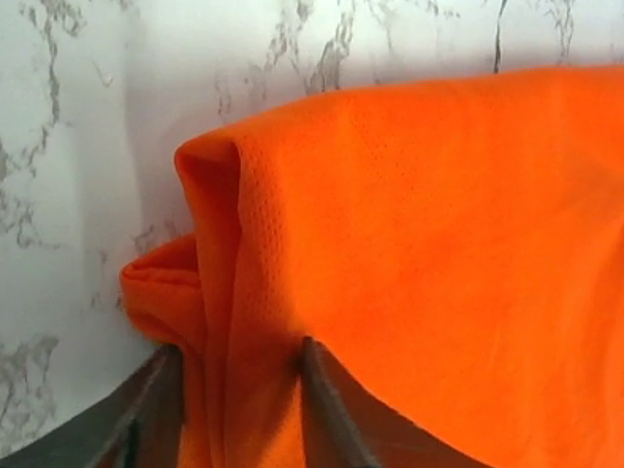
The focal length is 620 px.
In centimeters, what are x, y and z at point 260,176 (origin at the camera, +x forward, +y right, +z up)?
(12.8, -1.1, 1.2)

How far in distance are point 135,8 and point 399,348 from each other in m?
0.109

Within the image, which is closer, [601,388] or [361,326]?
[361,326]

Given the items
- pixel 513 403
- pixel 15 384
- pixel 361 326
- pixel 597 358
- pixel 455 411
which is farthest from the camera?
pixel 597 358

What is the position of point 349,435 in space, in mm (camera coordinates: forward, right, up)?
(89, 5, -29)

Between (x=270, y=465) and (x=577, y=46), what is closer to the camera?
(x=270, y=465)

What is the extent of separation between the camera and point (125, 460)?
79 mm

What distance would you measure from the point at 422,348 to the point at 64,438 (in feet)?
0.383

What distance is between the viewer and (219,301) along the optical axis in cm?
13.2

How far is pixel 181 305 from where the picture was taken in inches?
5.23

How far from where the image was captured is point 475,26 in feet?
0.680

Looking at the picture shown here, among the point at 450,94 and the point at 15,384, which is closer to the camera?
the point at 15,384

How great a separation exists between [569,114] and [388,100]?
83 mm

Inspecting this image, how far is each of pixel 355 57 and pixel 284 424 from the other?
100 millimetres

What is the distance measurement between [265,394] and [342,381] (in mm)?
28

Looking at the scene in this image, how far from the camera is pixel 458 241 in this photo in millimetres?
186

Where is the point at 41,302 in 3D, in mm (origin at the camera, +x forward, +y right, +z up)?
(125, -57, -14)

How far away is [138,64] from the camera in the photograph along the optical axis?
0.439 feet

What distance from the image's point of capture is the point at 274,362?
13.7cm

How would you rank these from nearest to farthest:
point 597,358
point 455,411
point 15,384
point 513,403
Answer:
point 15,384
point 455,411
point 513,403
point 597,358

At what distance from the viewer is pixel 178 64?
0.460 ft

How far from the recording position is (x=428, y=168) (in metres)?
0.171

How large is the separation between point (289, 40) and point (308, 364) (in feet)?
0.268
